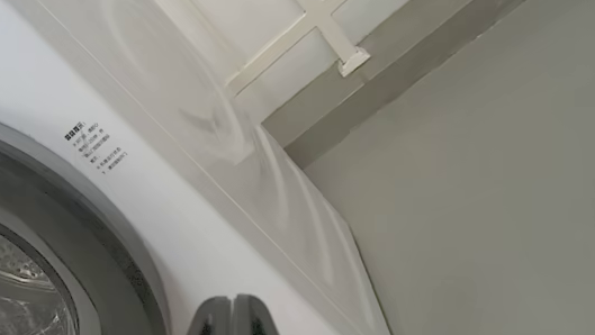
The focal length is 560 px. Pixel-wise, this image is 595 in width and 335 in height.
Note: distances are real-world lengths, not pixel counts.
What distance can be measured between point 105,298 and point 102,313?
22mm

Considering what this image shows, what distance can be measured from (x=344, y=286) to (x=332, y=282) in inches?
1.60

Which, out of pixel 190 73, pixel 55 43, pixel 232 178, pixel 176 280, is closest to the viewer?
pixel 55 43

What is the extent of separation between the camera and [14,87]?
1.407 ft

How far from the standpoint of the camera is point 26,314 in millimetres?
563

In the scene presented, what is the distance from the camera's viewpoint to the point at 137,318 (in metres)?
0.482

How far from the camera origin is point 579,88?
95.5 cm

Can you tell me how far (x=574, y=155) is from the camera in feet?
2.772

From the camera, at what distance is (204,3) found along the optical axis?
1.424 metres

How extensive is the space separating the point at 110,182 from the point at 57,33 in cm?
12.8

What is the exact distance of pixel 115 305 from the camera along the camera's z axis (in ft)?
1.576

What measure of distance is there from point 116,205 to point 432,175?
0.675 meters

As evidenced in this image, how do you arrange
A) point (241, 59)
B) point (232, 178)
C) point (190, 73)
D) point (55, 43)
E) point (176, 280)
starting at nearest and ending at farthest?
point (55, 43) < point (176, 280) < point (232, 178) < point (190, 73) < point (241, 59)

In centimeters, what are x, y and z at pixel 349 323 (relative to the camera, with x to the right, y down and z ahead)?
(5.8, 17.6, 61.9)

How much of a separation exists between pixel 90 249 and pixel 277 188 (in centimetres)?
33.4

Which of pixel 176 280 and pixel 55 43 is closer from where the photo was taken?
pixel 55 43

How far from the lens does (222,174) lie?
0.579m

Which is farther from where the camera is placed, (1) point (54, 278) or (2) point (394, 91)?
(2) point (394, 91)

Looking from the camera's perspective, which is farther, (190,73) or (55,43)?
(190,73)

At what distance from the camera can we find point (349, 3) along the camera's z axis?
1.525 meters

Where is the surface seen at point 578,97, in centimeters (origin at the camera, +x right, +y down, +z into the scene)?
(42.4, -10.1, 94.1)

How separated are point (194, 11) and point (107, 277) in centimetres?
107.7

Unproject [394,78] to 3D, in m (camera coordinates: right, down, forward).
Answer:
(0.206, -0.192, 1.323)
